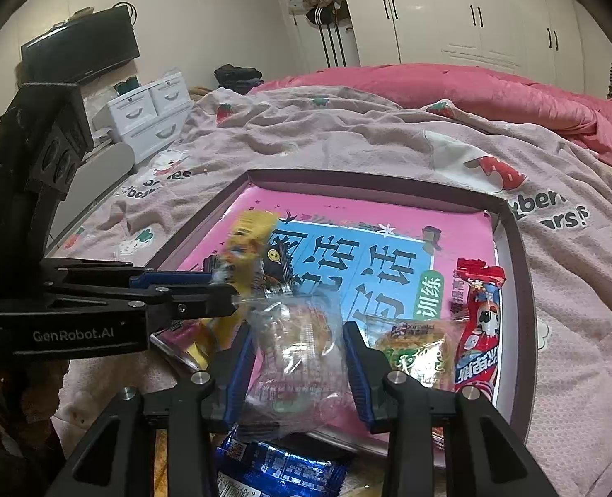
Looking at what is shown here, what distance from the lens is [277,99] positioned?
54.2 centimetres

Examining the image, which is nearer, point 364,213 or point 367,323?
point 367,323

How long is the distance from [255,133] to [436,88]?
43.6 centimetres

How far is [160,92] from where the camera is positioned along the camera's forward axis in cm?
109.8

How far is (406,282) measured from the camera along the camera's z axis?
0.582 feet

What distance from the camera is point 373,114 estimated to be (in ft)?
1.442

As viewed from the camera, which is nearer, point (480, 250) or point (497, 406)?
point (497, 406)

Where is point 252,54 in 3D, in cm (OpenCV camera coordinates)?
(-53.1, -201.8, 201.6)

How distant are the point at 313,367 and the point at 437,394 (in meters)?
0.048

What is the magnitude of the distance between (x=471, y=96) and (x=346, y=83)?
1.022 feet

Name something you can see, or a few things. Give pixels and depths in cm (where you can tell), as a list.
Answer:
- clear-wrapped snack (300, 346)
- red packet (478, 326): 11.2 cm

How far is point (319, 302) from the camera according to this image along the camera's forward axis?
0.109m

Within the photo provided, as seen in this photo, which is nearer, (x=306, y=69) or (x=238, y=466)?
(x=238, y=466)

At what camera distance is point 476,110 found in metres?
0.430

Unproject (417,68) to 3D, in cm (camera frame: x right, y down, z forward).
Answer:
(33.6, -55.1, 57.2)

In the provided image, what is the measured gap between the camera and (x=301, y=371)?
0.088 meters

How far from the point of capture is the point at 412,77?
0.503 m

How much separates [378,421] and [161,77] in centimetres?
175.3
